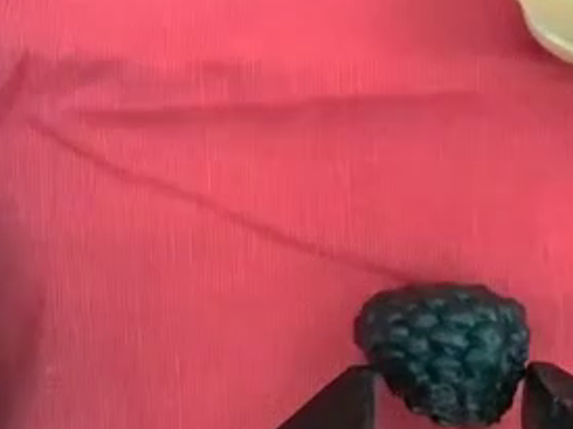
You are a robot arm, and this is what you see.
- Report the depth value at the small dark berry seen at (444, 352).
A) 6.0 centimetres
B) 16.4 centimetres
C) 9.9 centimetres
- C) 9.9 centimetres
- For this image, determine the depth of pixel (407, 96).
A) 32.6 centimetres
B) 12.1 centimetres
C) 19.9 centimetres
D) 53.5 centimetres
- B) 12.1 centimetres
- Kindly provide the distance between pixel (407, 96) and the small dark berry seen at (444, 352).
A) 12.1 centimetres
B) 7.6 centimetres
C) 4.8 centimetres
D) 19.3 centimetres
- C) 4.8 centimetres
- Depth to pixel (482, 294), please.
A) 2.8 centimetres
B) 1.4 centimetres
C) 10.4 centimetres
D) 5.4 centimetres
- C) 10.4 centimetres
- Compute the norm of the vector from pixel (63, 11) to pixel (424, 248).
A) 7.8 centimetres
B) 13.4 centimetres
- A) 7.8 centimetres
- Find the depth of pixel (421, 223).
A) 11.8 centimetres
B) 5.4 centimetres
C) 2.5 centimetres
- A) 11.8 centimetres
